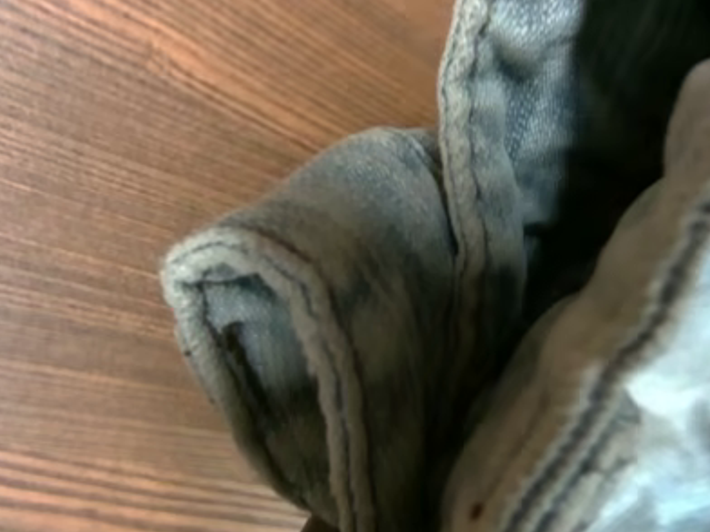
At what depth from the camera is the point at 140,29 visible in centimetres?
17.9

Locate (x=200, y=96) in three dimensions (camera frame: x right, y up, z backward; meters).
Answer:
(-0.047, 0.052, -0.188)

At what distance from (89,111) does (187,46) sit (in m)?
0.035

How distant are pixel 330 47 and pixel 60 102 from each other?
0.084 metres

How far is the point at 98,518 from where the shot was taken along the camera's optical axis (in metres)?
0.201

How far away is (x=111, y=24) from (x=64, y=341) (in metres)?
0.095

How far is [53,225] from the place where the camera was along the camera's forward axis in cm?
18.0

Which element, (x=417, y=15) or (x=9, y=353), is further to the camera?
(x=417, y=15)

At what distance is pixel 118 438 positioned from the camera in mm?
198

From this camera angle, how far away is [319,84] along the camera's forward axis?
0.202 m

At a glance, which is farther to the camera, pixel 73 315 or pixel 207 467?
pixel 207 467

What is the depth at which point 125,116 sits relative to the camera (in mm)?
182

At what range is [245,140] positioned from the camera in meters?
0.196

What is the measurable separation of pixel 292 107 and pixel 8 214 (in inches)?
3.53

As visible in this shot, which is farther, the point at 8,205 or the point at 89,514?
the point at 89,514

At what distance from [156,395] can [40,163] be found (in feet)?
0.262

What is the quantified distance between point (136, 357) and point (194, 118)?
7.9cm

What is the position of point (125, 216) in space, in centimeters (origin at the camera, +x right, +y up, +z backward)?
(-6.9, 1.5, -18.7)

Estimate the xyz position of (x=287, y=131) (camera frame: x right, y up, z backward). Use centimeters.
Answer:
(-2.2, 4.5, -20.1)

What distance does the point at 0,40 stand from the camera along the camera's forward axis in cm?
16.7

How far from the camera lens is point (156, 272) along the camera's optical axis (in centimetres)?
19.4
